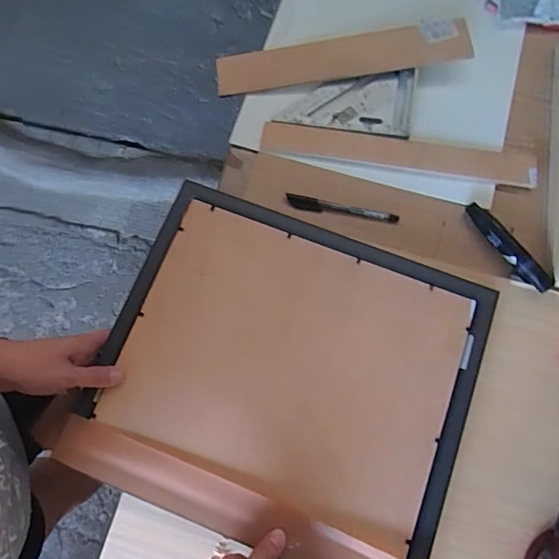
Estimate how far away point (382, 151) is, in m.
0.57
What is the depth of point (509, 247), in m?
0.52
